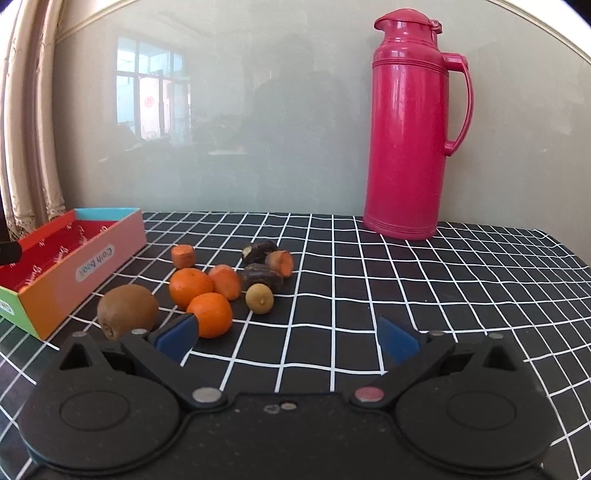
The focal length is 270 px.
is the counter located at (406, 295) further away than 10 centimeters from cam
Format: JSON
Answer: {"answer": true}
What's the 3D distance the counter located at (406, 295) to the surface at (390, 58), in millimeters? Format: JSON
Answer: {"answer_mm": 335}
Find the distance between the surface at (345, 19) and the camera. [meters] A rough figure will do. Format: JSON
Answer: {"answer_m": 0.37}
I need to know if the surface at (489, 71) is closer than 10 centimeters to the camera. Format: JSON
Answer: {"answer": false}
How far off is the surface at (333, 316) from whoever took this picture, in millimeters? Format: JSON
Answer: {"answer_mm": 250}
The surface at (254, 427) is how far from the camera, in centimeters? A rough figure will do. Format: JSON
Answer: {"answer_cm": 5}
